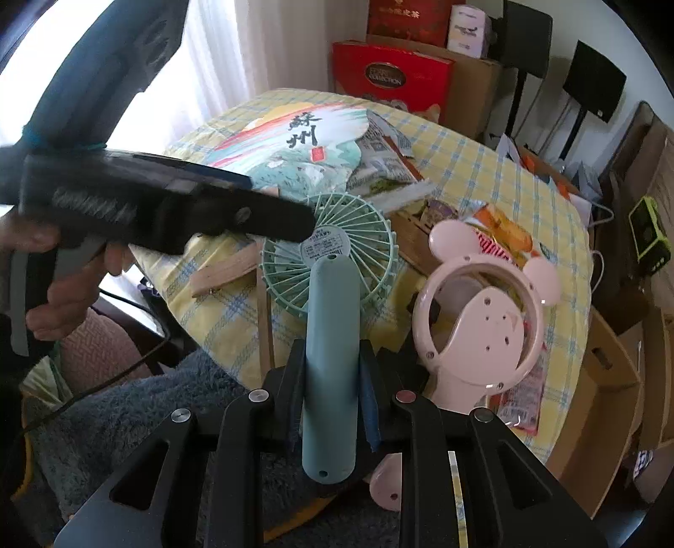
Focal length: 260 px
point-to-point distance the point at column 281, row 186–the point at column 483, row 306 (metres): 0.166
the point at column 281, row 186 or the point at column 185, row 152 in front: point at column 281, row 186
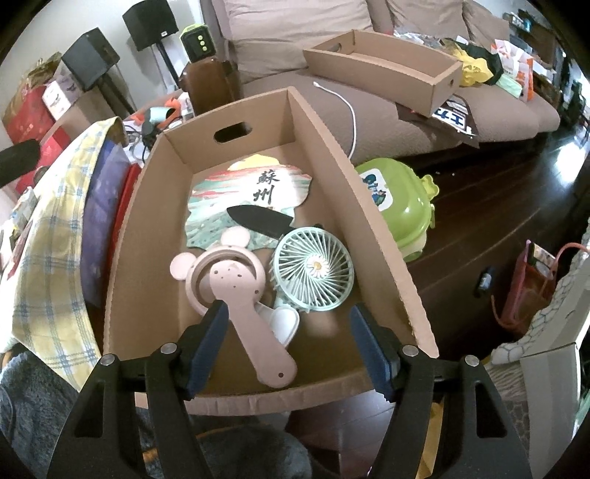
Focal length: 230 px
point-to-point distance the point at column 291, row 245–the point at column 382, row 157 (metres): 0.354
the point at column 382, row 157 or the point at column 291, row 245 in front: point at column 291, row 245
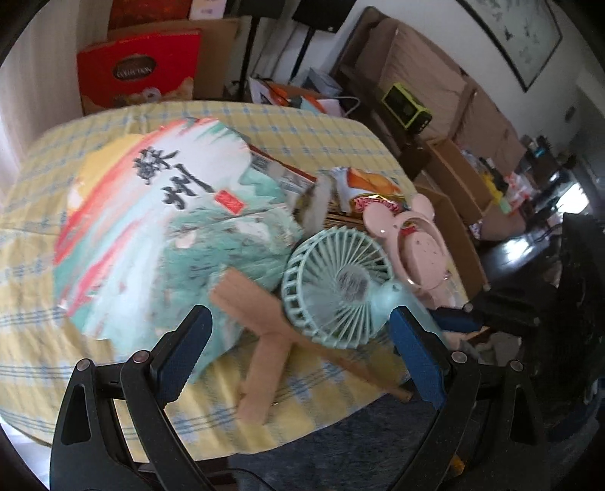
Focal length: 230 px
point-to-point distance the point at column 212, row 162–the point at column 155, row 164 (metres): 0.046
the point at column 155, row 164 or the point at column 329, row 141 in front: point at column 155, row 164
